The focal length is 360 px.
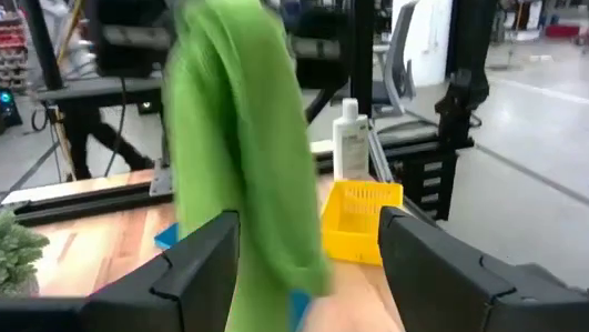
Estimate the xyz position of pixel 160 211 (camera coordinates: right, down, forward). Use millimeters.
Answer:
(-257, 87, 675)

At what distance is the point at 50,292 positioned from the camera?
0.491 m

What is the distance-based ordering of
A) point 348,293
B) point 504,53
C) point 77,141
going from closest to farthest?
point 348,293, point 77,141, point 504,53

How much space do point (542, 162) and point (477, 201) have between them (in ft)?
3.035

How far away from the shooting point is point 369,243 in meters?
0.494

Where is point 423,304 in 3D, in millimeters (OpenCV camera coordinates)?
(29, 31, 82)

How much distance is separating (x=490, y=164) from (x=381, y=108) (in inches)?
43.10

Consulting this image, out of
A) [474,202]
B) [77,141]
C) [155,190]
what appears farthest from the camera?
[474,202]

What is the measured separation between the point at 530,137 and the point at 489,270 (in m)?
3.974

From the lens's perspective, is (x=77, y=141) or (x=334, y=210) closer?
(x=334, y=210)

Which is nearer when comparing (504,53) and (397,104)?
(397,104)

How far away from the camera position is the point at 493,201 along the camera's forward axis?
244.2 cm

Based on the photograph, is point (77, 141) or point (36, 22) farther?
point (77, 141)

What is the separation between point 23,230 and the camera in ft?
1.452

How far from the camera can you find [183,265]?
0.069m

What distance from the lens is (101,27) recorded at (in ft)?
0.807

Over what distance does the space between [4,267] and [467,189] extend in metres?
2.716

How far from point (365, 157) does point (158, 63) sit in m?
0.458

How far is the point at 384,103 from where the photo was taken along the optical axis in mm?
2585

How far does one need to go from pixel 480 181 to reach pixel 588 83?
3.399 m

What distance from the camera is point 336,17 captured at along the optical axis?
26.6cm

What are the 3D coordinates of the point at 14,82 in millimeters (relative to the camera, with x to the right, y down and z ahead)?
(-3881, -1153, 4747)

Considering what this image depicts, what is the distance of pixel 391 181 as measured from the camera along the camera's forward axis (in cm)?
72.1
